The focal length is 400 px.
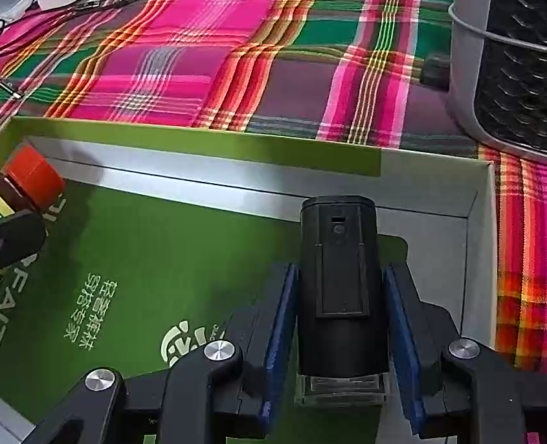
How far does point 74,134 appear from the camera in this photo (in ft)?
0.585

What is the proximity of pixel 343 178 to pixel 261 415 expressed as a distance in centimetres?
9.4

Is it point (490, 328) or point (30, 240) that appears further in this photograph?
point (30, 240)

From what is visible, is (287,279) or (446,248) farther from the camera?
(446,248)

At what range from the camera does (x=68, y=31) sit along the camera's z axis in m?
0.315

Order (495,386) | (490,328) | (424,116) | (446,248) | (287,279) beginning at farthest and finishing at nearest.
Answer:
(424,116)
(446,248)
(287,279)
(490,328)
(495,386)

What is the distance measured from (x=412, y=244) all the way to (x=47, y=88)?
273 mm

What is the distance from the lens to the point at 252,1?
269 millimetres

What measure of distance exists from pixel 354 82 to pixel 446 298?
0.383 ft

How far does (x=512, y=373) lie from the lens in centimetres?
6.4

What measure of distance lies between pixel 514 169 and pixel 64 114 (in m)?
0.265

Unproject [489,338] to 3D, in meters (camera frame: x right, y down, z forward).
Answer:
(0.054, 0.032, 0.089)

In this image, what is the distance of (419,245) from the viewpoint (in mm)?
140

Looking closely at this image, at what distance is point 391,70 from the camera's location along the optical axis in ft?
0.643

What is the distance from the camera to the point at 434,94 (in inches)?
6.98

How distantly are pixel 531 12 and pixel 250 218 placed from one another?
0.130 metres

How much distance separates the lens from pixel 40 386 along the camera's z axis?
0.460ft

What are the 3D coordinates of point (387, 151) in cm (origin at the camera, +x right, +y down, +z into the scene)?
(3.7, -2.3, 12.5)

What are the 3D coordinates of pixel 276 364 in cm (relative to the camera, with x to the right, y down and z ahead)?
(0.0, 3.1, 8.3)

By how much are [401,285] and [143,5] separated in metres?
0.325

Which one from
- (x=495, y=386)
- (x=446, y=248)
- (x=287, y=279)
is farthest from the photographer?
(x=446, y=248)

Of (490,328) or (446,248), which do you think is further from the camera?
(446,248)

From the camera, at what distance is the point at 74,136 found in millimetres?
179
